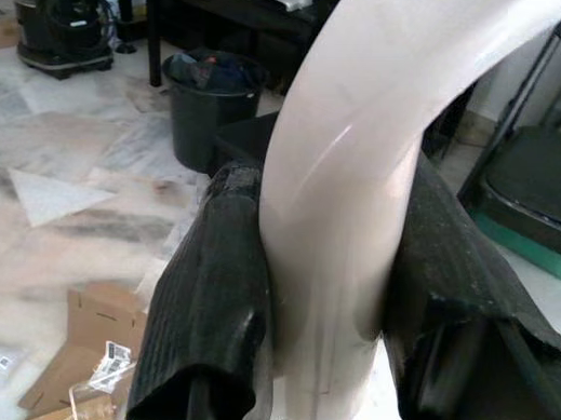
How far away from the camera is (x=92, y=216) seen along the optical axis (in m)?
1.006

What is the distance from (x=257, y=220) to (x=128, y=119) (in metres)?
1.383

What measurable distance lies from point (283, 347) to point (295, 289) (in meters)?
0.014

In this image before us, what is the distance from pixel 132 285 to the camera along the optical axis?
2.907 ft

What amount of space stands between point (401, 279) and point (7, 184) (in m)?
1.198

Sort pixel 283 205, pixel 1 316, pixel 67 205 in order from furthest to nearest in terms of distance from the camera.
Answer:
1. pixel 67 205
2. pixel 1 316
3. pixel 283 205

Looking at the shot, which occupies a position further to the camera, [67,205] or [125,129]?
[125,129]

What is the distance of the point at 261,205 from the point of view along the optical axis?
0.066 metres

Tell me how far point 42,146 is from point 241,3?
66.3 centimetres

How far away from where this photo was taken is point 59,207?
101.2cm

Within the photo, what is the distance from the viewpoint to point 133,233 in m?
0.987

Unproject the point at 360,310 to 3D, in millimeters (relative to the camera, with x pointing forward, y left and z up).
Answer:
(69, -12, -15)

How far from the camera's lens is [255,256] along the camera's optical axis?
0.204 feet

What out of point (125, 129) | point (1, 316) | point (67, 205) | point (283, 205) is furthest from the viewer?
point (125, 129)

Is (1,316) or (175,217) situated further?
(175,217)

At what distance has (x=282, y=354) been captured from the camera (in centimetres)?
7.7

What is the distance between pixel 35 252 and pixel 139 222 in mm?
223

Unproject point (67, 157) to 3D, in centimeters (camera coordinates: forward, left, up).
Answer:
(115.5, 57.3, 14.4)

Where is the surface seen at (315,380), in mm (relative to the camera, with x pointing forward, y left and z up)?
(82, -6, -31)

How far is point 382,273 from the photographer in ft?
0.215

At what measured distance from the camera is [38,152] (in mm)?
1154

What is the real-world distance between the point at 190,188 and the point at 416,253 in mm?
1100

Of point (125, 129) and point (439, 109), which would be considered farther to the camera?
point (125, 129)
